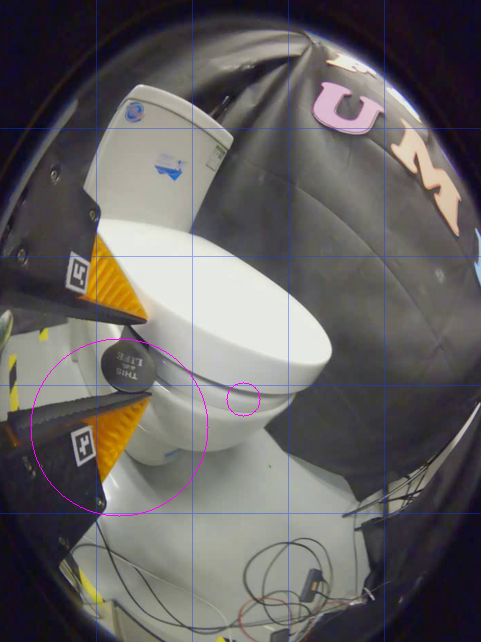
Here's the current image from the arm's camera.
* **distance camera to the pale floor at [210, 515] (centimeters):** 39.4
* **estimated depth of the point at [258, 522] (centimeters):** 43.8
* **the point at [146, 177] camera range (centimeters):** 33.7
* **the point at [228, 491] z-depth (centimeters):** 48.3
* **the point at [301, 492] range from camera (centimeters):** 59.5
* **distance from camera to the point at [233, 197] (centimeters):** 76.7
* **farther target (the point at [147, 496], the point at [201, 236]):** point at [201, 236]
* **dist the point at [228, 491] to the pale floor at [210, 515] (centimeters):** 10.2
